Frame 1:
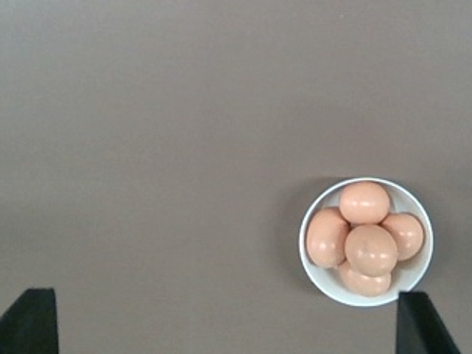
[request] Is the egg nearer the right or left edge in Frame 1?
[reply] Right
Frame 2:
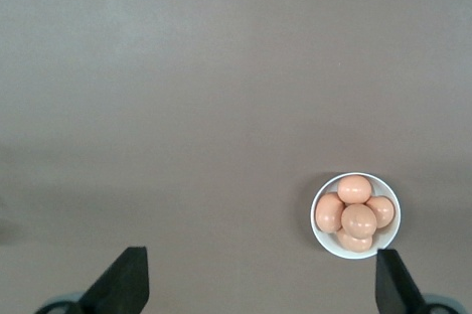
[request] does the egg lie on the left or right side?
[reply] Right
